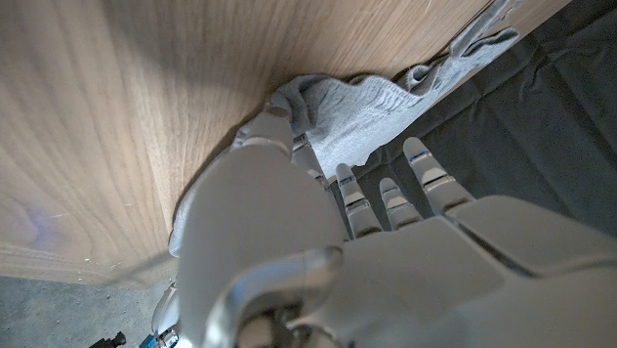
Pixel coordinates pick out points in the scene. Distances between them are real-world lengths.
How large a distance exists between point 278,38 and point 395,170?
2.148 feet

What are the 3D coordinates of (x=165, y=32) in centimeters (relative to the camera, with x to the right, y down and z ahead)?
(-5.2, -4.6, 8.0)

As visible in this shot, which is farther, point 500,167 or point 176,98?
point 500,167

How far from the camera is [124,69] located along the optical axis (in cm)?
8.4

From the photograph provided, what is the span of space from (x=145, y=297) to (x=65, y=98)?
2.787 feet

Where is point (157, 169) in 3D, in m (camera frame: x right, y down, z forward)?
(-0.105, -0.003, 0.151)

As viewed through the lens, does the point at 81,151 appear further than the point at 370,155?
No

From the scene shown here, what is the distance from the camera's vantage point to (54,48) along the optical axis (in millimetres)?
68

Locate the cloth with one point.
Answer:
[357, 110]

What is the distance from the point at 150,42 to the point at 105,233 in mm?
192

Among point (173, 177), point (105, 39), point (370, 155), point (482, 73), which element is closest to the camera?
point (105, 39)

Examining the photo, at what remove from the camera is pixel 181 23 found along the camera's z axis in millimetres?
81

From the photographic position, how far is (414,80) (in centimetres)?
24.2

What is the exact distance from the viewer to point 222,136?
6.19 inches

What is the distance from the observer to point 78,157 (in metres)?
0.107

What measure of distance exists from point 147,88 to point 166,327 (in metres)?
0.350

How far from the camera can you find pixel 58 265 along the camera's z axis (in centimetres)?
19.8

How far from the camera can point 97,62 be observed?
0.077 m
